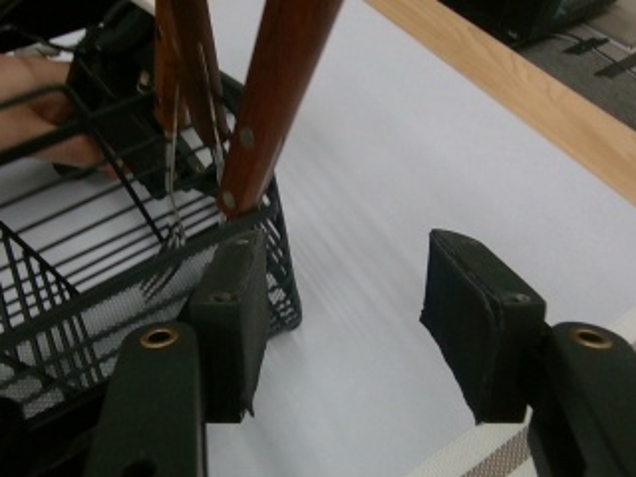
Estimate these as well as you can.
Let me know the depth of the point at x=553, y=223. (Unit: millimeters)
288 millimeters.
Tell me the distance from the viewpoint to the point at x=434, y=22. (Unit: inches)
18 inches.
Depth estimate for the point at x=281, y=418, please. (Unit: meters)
0.23 meters.
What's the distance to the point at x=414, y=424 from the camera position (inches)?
9 inches.
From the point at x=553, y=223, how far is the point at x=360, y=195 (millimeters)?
129 millimeters.
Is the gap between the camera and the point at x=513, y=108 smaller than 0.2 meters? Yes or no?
No.
